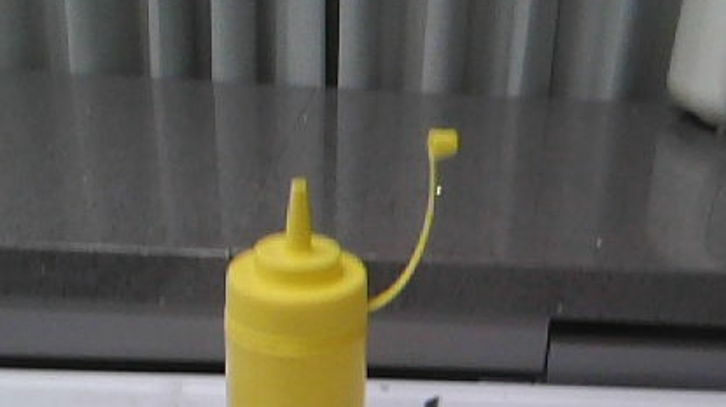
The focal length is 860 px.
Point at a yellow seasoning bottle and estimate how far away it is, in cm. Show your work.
Pixel: (294, 318)
Opposite edges: (227, 329), (365, 374)
Size in pixels = sqrt((365 - 227)**2 + (374 - 329)**2) = 145 px
Actual size ~ 6.3 cm
Distance = focal length * actual size / size in pixels = 860 * 6.3 / 145 = 37.4 cm
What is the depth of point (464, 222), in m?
0.672
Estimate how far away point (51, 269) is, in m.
0.586
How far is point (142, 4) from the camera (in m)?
1.165
